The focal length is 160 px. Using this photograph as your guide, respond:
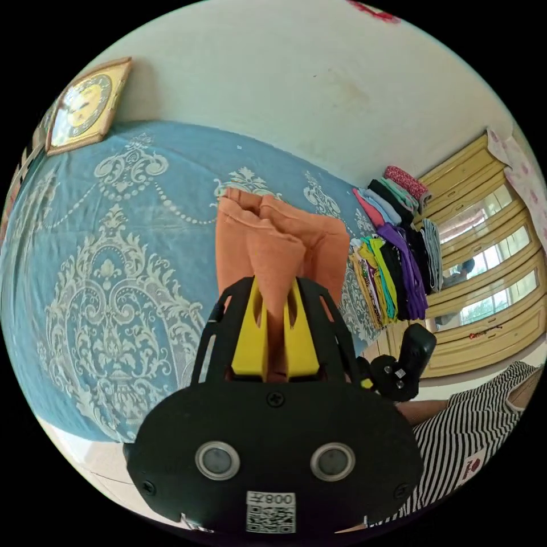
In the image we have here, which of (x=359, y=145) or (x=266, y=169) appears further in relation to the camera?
(x=359, y=145)

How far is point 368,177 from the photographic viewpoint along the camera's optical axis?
3.683ft

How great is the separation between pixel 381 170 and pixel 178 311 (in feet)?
5.60

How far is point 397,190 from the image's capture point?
3.000ft

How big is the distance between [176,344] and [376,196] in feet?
4.91

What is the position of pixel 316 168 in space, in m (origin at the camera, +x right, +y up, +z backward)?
(0.286, 0.759, -0.940)

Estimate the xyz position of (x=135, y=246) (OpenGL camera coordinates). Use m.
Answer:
(-0.336, 0.077, -0.292)

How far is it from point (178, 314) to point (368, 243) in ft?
2.67

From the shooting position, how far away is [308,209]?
27.23 inches

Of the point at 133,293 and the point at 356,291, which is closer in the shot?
the point at 133,293

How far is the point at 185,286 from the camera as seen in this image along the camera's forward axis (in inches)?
13.24

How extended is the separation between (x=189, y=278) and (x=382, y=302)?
75.8cm

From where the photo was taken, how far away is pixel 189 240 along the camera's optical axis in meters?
0.37

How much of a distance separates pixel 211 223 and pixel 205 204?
7.2 centimetres

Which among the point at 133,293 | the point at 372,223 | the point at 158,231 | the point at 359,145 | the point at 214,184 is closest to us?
the point at 133,293

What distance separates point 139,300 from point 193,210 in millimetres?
283

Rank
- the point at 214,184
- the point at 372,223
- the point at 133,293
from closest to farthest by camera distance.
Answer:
the point at 133,293
the point at 214,184
the point at 372,223

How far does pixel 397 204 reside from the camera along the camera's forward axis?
3.082 ft

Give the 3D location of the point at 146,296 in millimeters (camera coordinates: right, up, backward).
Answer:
(-282, -38, -281)

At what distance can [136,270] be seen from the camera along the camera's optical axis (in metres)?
0.28

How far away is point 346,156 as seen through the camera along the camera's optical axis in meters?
0.91

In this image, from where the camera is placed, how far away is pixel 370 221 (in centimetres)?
111.1

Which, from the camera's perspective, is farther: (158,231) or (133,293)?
(158,231)
